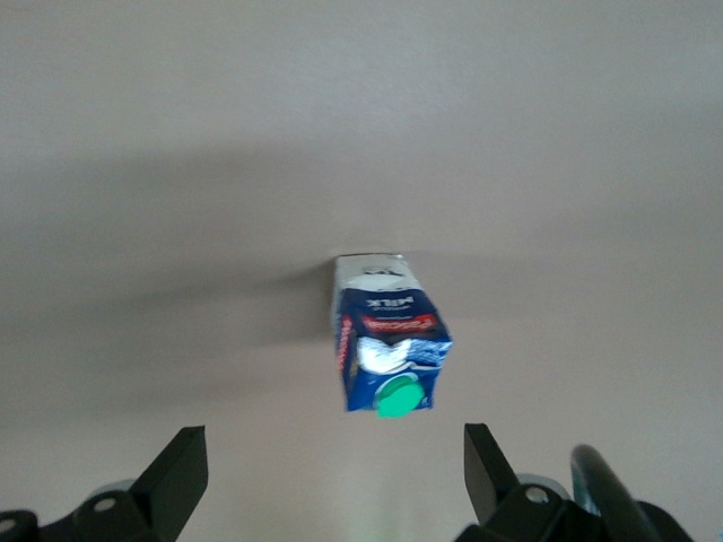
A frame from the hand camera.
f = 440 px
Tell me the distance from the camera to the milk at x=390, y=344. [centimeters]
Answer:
28.7 cm
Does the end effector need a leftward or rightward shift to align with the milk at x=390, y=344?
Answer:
Right
